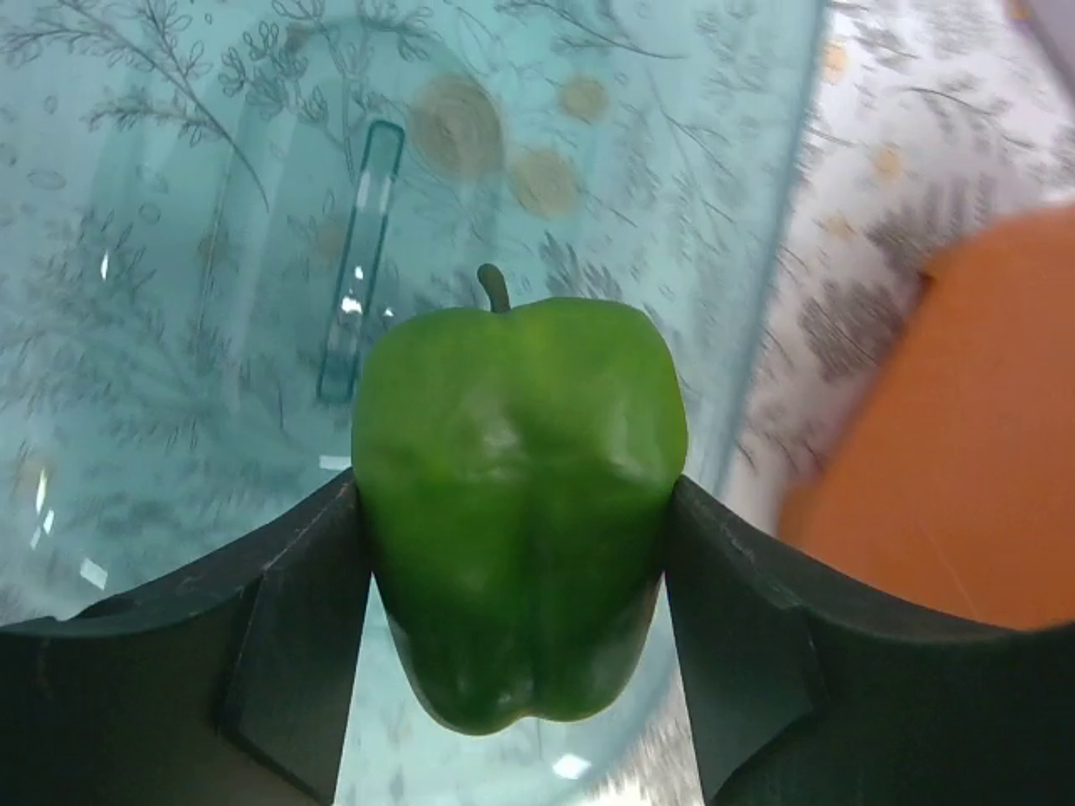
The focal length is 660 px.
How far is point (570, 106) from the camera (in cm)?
27.0
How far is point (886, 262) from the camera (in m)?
0.333
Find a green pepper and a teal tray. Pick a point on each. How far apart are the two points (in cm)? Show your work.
Green pepper: at (513, 504), depth ≈ 11.9 cm
Teal tray: at (168, 251), depth ≈ 23.0 cm
Offset across the image ≈ 14.3 cm
Depth offset = 23.0 − 11.9 = 11.1 cm
Distance = √(offset across the image² + depth offset²) = √(14.3² + 11.1²) = 18.1 cm
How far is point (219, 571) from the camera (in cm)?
8.8
